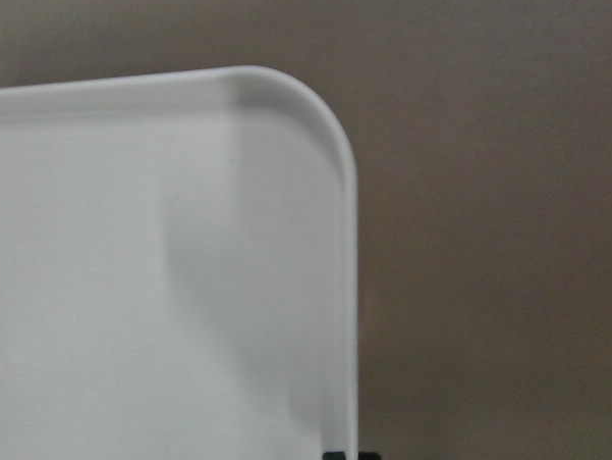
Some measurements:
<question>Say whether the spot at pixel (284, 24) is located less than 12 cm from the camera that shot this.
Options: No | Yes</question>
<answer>No</answer>
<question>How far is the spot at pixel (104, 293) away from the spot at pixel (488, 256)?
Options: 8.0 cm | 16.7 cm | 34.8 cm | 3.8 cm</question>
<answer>16.7 cm</answer>
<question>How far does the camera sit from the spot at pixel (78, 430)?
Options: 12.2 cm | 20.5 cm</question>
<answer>20.5 cm</answer>
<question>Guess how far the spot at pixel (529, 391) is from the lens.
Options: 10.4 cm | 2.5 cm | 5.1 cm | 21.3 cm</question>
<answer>21.3 cm</answer>
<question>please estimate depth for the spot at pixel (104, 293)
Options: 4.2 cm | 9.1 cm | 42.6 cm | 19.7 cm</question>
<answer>19.7 cm</answer>
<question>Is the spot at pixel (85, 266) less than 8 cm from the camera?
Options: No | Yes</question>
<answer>No</answer>
